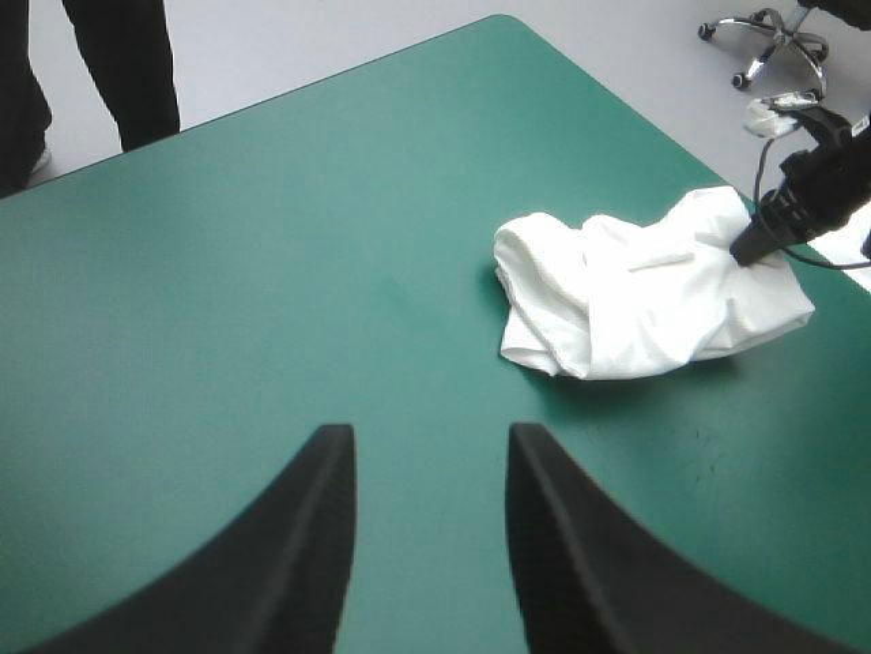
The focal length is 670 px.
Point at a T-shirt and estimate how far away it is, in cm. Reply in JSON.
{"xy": [640, 301], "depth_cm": 56.0}
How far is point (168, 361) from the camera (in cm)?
52.9
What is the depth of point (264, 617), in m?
0.06
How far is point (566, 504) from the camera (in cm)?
8.8
